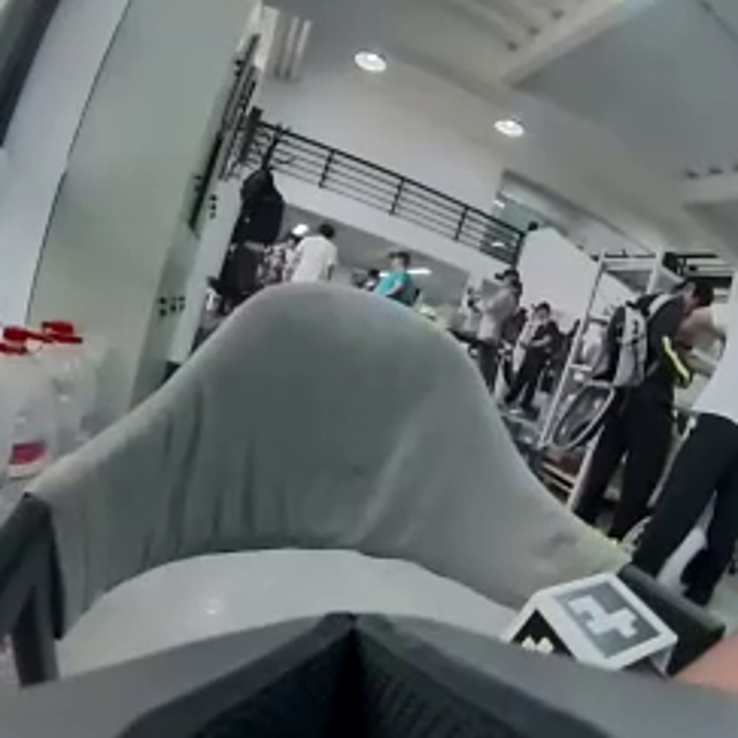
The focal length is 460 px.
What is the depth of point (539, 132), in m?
2.903
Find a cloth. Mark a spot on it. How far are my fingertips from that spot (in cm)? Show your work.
Where the fingertips would meet: at (385, 602), depth: about 11.0 cm
Cloth: at (323, 420), depth: about 44.6 cm
Forward = object depth - fingertip depth = 44.6 - 11.0 = 33.6 cm
Right of the fingertips: about -3.8 cm
Down from the fingertips: about -2.5 cm
Total distance = sqrt(forward^2 + right^2 + down^2) = sqrt(33.6^2 + (-3.8)^2 + (-2.5)^2) = 33.9 cm
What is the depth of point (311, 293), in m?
0.442
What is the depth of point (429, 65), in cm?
260.4
